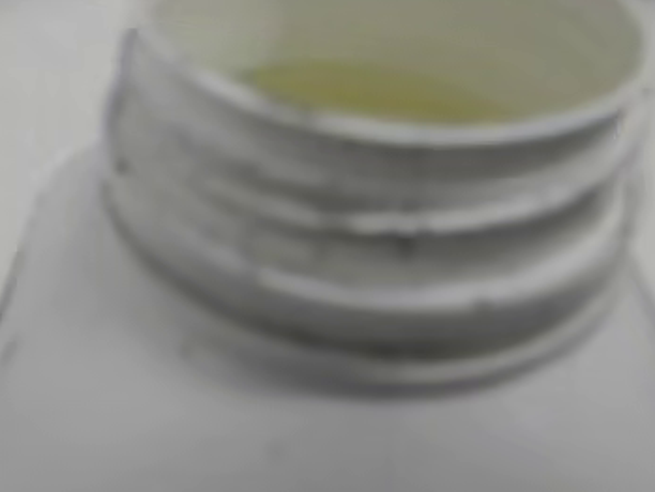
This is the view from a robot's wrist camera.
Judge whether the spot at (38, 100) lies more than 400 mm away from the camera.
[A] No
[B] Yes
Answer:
[A] No
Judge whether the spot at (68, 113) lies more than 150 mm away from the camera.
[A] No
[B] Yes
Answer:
[B] Yes
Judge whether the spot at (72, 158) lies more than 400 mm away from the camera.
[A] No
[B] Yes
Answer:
[A] No
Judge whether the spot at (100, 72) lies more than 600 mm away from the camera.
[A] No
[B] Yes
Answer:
[A] No
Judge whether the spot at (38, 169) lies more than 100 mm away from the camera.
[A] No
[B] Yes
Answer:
[B] Yes
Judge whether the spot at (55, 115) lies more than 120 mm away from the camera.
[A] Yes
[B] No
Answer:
[A] Yes
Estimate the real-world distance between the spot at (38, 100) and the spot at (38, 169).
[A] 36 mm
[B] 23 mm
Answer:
[A] 36 mm
